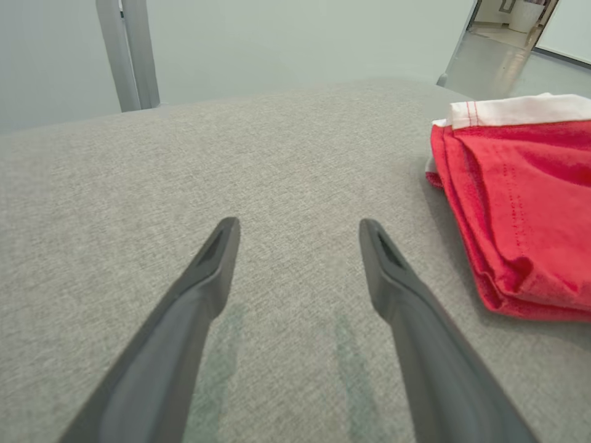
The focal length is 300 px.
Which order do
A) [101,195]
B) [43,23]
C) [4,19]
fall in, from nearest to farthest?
1. [101,195]
2. [4,19]
3. [43,23]

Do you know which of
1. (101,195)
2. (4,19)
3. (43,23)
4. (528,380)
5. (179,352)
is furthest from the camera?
(43,23)

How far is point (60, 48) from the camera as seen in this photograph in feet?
1.39

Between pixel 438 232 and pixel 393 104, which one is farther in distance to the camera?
pixel 393 104

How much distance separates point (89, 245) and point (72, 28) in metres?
0.47

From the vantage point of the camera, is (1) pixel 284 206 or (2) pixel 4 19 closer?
(1) pixel 284 206

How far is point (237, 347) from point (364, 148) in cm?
19.8

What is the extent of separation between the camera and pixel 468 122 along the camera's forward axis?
21.2 centimetres

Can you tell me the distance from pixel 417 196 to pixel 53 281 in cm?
21.8

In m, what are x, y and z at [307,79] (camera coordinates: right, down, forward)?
(0.030, -0.360, 0.751)

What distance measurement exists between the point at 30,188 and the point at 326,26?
0.72 m

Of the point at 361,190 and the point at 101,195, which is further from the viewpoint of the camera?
the point at 361,190

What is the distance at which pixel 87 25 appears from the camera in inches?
16.88

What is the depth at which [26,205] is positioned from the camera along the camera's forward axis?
0.524 feet

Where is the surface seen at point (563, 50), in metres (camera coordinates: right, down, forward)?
(1.894, -1.205, 2.046)

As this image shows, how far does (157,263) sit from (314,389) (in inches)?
3.52

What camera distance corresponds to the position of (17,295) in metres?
0.12

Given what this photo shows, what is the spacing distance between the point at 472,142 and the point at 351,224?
10.1 cm

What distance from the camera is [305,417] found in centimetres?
10.7

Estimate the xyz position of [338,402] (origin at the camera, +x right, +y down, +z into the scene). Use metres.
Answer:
(0.016, 0.067, 0.112)

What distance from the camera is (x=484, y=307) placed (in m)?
0.16

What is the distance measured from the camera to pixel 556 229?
0.16 metres

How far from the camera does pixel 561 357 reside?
5.62 inches
